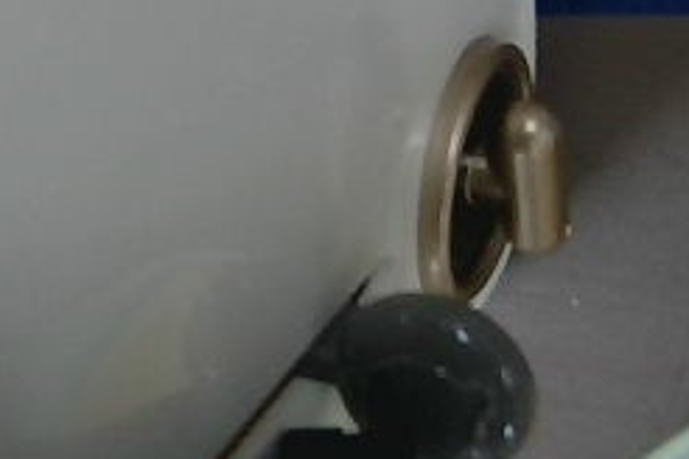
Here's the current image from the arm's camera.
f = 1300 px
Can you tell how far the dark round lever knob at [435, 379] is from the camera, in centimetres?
15.8 cm
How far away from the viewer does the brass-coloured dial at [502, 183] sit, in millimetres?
189 mm
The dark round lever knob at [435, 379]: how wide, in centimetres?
2.6 cm
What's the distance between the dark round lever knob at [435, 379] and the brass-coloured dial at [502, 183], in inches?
1.6 in
